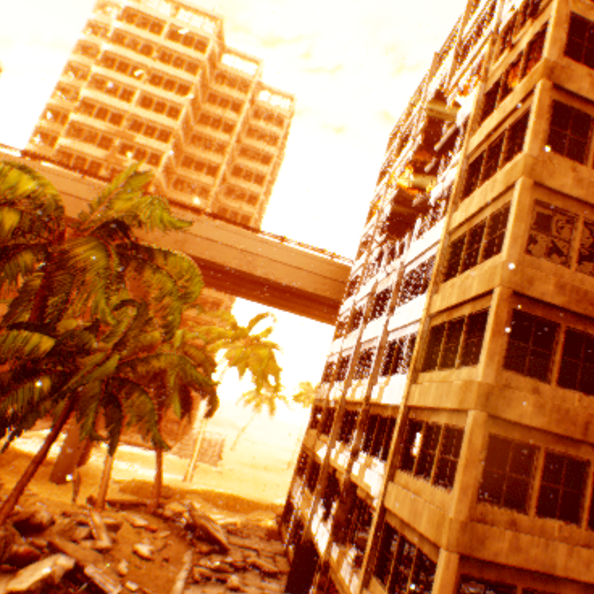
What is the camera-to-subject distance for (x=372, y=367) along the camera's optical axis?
841 inches

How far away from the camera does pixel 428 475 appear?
23969mm

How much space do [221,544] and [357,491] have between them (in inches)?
435

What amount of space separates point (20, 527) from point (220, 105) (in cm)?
5934

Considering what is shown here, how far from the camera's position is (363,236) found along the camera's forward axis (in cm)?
3730

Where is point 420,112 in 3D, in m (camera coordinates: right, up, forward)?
(7.35, 10.85, 29.34)

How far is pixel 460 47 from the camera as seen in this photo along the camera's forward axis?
24466 mm

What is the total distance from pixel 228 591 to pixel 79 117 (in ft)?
169

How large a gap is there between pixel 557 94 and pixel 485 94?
5401mm

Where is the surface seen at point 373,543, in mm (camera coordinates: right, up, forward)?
(2358, -7276, 15184)

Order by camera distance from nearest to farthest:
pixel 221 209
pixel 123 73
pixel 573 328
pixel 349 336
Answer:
pixel 573 328
pixel 349 336
pixel 123 73
pixel 221 209

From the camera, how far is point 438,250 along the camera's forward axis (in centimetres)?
1732

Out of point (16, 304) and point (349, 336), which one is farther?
point (349, 336)

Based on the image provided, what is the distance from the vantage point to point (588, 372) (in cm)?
1890

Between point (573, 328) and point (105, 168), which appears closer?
point (573, 328)

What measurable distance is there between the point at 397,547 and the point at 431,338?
20.3 ft

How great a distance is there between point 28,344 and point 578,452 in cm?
1210

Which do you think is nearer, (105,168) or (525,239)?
(525,239)

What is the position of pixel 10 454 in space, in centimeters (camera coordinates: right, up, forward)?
(-1948, -1098, 4030)

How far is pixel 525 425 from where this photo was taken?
37.2 feet

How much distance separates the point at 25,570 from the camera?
57.2 ft

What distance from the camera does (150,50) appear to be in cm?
6328

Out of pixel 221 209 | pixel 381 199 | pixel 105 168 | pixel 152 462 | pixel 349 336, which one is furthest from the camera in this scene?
pixel 221 209
